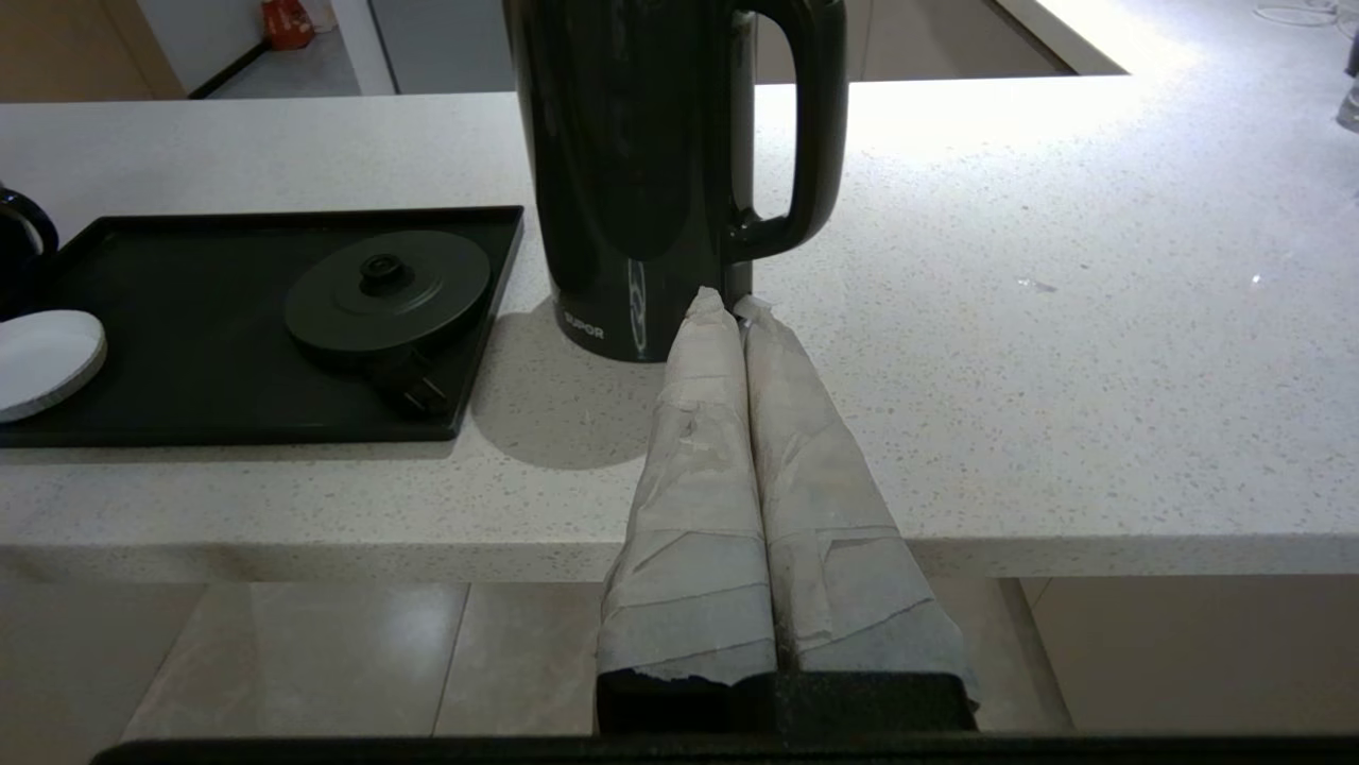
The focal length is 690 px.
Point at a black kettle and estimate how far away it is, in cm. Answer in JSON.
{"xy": [634, 67], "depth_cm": 30.8}
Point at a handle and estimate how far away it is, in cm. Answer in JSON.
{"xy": [823, 65], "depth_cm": 29.3}
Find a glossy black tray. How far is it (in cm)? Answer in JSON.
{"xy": [182, 277], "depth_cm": 50.6}
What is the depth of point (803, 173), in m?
0.33
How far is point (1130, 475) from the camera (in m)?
0.36
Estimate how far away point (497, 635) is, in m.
1.21
